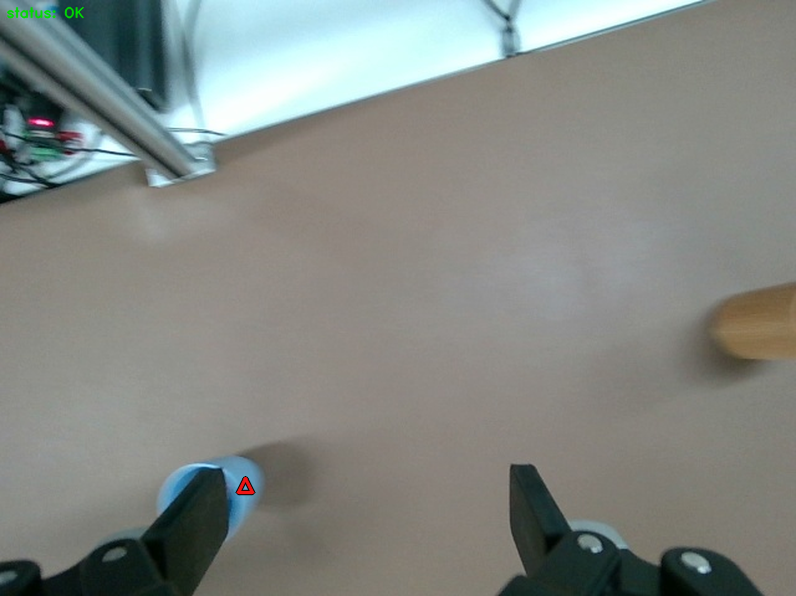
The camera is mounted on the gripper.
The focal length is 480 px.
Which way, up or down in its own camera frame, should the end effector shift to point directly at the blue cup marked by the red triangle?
down
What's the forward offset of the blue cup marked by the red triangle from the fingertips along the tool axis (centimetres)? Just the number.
31.9
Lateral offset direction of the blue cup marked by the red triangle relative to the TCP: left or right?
left
